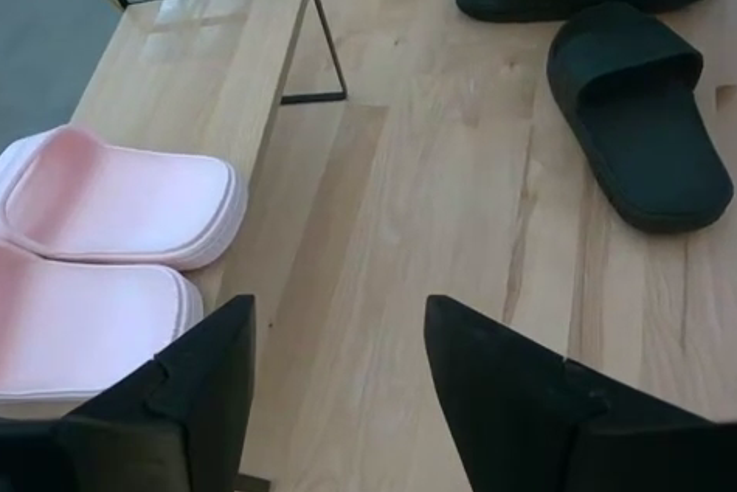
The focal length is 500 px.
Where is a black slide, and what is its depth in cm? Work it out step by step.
Position in the image: (626, 67)
Opposite edges: (584, 150), (692, 94)
Size in pixels = √((692 - 584)² + (150 - 94)²) = 122 px
Real size ≈ 9.4 cm
Depth = focal length × real size / size in pixels = 500 × 9.4 / 122 = 38.5 cm
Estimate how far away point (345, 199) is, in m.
0.495
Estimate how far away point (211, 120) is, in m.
0.395
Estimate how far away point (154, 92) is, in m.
0.435
